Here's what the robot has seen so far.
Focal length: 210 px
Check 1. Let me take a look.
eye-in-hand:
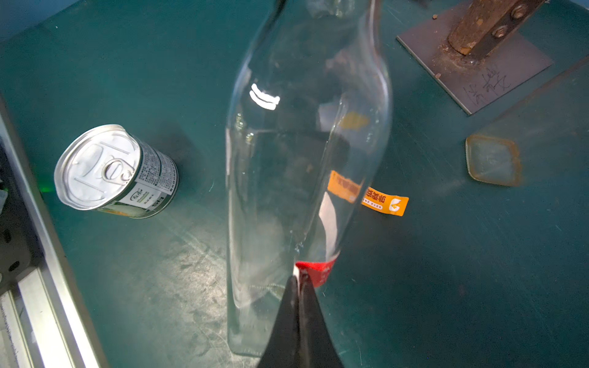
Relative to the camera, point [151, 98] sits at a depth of 29 centimetres.
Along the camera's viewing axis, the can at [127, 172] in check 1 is 19 centimetres out.
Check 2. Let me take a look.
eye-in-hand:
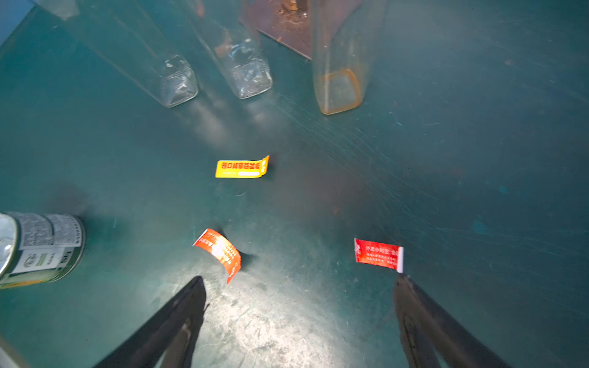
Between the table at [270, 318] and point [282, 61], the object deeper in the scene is point [282, 61].
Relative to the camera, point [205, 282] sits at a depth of 23 centimetres.
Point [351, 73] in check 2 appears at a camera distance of 21 centimetres.
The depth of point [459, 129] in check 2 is 24 centimetres.
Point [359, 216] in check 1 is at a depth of 23 centimetres.
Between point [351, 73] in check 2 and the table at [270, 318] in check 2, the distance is 25 centimetres.
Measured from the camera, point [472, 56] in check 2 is 26 centimetres away.
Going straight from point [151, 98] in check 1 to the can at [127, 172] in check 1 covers 15 centimetres.
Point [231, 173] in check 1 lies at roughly 25 centimetres from the camera.
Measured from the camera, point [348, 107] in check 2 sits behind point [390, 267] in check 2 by 5 centimetres.
